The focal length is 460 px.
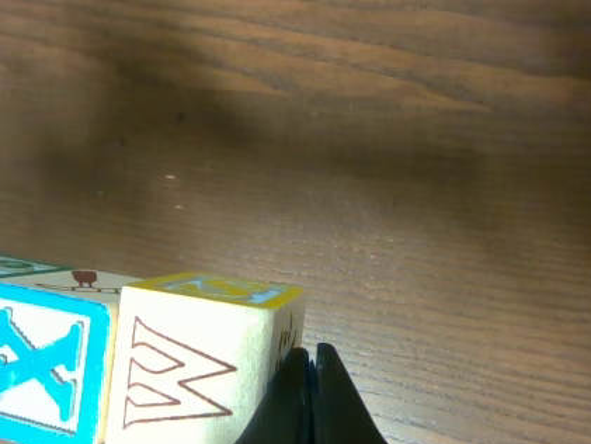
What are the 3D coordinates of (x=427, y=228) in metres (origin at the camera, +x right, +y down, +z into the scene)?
(0.063, 0.003, 0.217)

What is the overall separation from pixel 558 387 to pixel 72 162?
0.27m

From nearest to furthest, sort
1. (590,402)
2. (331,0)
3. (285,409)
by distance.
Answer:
(285,409) → (590,402) → (331,0)

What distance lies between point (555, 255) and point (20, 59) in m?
0.32

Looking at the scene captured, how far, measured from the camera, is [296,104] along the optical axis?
0.24m

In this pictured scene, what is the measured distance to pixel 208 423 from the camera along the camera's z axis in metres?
0.08

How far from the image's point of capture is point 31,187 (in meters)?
0.27

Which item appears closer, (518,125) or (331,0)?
(518,125)

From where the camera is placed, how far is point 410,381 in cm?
21.0

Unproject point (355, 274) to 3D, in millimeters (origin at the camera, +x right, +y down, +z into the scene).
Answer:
(29, 25, 221)

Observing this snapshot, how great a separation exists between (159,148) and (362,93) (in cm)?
11.5

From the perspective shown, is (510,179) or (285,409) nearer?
(285,409)

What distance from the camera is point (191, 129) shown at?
25.0 cm

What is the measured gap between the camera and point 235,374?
3.19 inches

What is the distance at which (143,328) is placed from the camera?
0.279 feet

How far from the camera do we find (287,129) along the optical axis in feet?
0.78

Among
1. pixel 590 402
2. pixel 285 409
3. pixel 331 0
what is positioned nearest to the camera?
pixel 285 409

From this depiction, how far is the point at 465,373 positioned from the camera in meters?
0.20

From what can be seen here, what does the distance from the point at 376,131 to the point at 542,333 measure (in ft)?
0.40

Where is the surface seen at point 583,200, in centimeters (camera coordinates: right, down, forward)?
(13.0, -1.0, 20.3)

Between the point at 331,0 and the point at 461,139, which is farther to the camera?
the point at 331,0

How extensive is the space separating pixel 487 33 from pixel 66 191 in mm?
243
